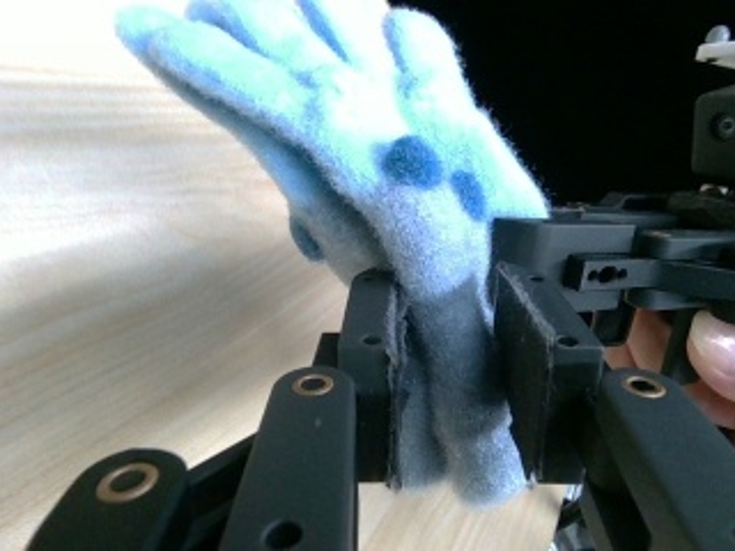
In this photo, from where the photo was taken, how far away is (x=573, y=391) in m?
0.070

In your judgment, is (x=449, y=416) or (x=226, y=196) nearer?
(x=449, y=416)

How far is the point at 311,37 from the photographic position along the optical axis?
0.320 ft

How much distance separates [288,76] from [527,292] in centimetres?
5.7

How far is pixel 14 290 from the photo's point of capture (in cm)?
14.5

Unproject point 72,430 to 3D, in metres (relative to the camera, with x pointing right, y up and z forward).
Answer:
(-0.080, -0.042, 0.141)

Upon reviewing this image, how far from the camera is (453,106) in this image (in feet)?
0.339

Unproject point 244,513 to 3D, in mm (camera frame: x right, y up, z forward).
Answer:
(-12, -23, 49)

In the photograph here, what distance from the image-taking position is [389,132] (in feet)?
0.310

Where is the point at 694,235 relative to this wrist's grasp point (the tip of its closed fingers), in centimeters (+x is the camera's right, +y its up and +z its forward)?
(7.3, 1.9, 1.9)

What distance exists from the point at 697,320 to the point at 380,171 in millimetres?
115

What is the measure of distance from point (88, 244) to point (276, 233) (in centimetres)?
8.0

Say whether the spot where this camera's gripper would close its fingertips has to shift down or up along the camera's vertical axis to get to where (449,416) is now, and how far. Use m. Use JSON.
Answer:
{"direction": "down", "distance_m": 0.020}

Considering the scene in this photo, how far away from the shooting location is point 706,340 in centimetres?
14.1

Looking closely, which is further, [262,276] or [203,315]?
[262,276]

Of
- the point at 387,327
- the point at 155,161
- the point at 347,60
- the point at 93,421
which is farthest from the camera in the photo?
the point at 155,161

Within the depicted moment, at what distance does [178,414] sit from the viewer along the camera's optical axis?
16.3 centimetres

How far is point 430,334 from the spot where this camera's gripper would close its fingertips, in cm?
1.8

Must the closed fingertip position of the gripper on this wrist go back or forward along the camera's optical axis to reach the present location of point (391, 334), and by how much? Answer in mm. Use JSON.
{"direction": "back", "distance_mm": 32}

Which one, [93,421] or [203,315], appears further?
[203,315]

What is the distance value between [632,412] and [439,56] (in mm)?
85

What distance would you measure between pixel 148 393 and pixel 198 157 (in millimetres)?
102

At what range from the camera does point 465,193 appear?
10.1cm

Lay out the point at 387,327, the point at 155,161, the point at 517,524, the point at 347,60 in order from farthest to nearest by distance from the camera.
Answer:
1. the point at 517,524
2. the point at 155,161
3. the point at 347,60
4. the point at 387,327

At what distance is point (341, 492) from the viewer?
0.167ft

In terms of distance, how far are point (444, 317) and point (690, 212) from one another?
0.126m

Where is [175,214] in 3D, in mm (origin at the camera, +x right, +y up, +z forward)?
(-72, 23, 194)
